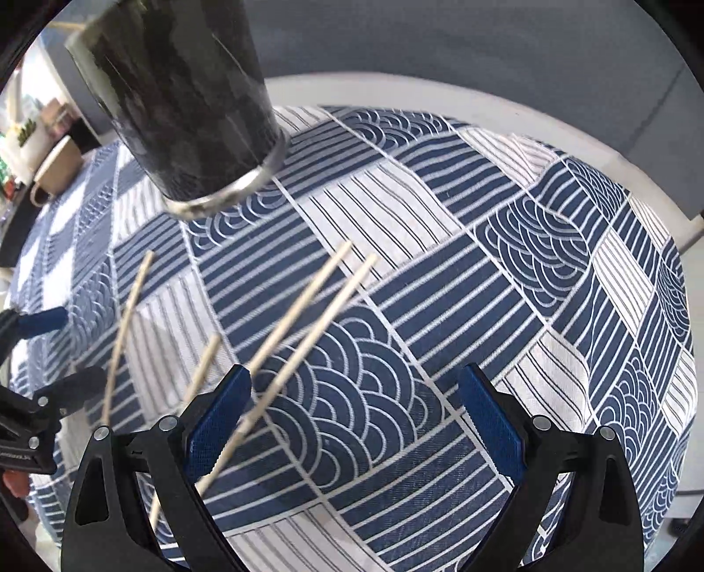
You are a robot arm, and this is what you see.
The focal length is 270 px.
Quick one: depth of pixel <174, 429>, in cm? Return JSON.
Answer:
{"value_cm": 6.2}
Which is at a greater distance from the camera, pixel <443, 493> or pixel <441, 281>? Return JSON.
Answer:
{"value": "pixel <441, 281>"}
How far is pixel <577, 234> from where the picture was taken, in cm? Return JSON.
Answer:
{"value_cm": 13.8}
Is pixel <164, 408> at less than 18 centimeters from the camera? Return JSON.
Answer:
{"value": true}
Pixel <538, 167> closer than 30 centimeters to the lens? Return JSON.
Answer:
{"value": true}
